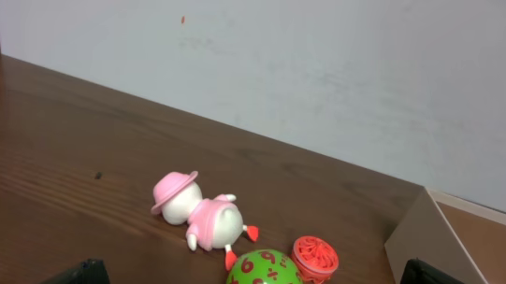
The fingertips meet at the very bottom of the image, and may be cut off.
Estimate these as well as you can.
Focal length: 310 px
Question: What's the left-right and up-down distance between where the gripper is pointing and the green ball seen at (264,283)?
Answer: 1.2cm right, 11.2cm down.

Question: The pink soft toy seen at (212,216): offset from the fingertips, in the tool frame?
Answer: 3.7cm left, 10.9cm down, 18.8cm forward.

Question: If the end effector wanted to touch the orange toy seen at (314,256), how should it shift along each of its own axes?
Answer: 7.1cm right, 15.7cm down, 18.2cm forward.

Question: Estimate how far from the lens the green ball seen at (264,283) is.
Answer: 23.6cm.

